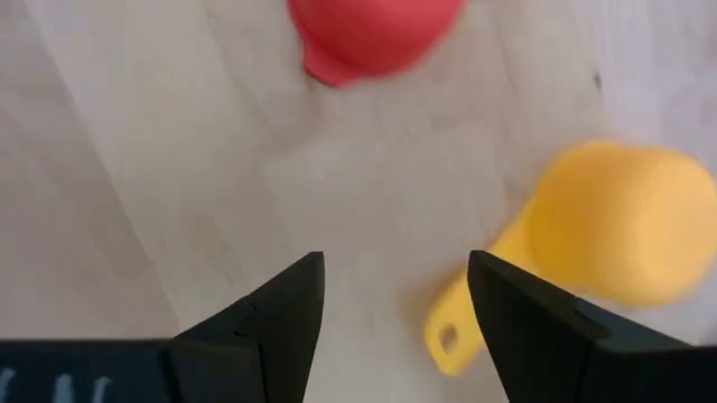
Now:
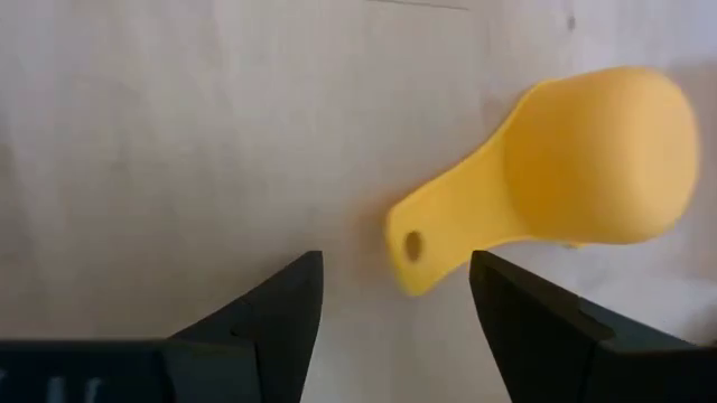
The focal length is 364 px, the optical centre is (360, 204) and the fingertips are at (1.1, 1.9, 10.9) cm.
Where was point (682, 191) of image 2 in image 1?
[699, 264]
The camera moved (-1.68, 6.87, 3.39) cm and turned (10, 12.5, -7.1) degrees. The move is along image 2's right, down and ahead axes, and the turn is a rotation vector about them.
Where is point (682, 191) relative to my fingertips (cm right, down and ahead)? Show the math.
Match in image 1: (699, 264)
Lens distortion: small
Without the rotation = (699, 264) rotated by (-10, -12.5, 7.1) degrees = (574, 350)
Disparity in y = 350 - 191 = 159 px
Pixels from centre = 350 - 204 = 146 px
Depth = (focal length * move down - pixels from centre * move ahead) / disparity = (364 * 6.87 - 146 * 3.39) / 159 = (2500.68 - 494.94) / 159 = 2005.74 / 159 = 12.6 cm
Right of the camera ~ 11.3 cm
Down from the camera ~ -0.4 cm
From the fingertips = (right, down, depth) - fingertips = (11.3, -0.4, 12.6) - (1.1, 1.9, 10.9) = (10.2, -2.3, 1.7) cm
Is that point where the fingertips would close? no
